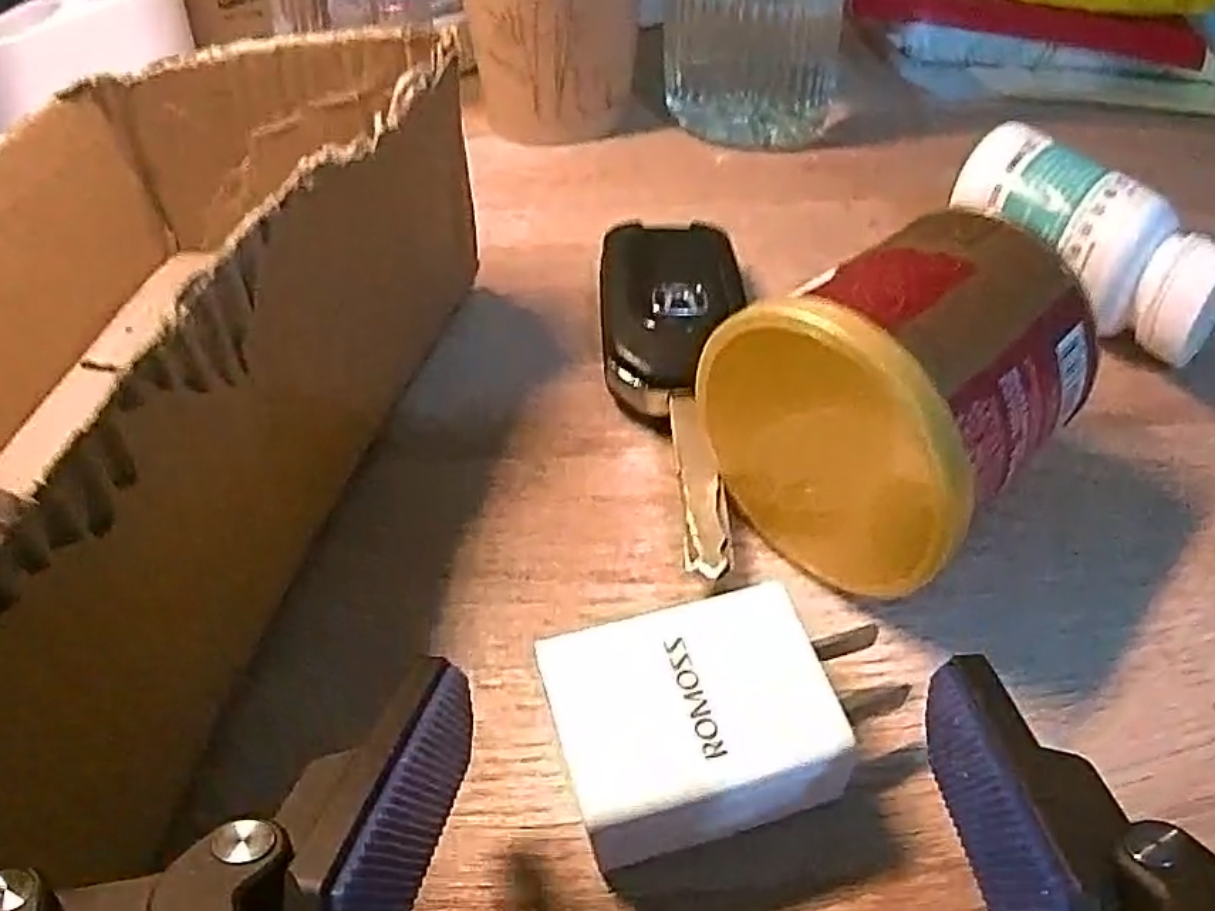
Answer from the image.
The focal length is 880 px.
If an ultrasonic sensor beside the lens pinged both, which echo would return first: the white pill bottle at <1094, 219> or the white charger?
The white charger
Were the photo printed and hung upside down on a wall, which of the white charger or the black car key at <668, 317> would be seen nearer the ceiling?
The white charger
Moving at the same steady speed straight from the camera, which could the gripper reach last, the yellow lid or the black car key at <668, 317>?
The black car key
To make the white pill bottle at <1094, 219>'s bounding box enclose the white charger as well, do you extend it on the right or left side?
Left
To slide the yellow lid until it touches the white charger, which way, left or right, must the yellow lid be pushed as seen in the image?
Left
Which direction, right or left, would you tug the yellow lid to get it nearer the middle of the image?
Left
